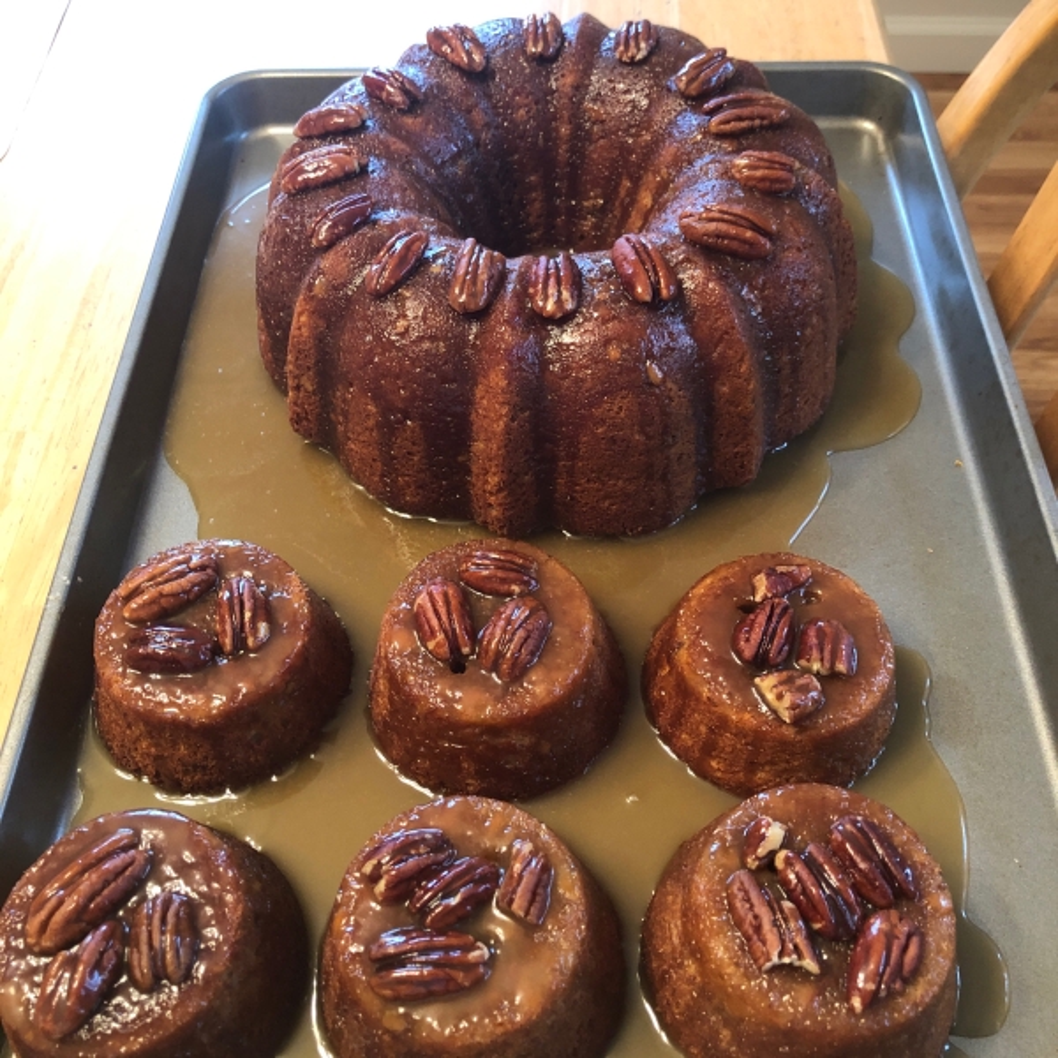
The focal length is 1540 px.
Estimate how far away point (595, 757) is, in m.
0.491
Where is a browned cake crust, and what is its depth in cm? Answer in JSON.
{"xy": [538, 321], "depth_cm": 50.7}
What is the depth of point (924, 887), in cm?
42.4
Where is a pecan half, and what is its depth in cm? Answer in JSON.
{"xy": [85, 893], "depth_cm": 42.0}
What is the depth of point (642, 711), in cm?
50.3
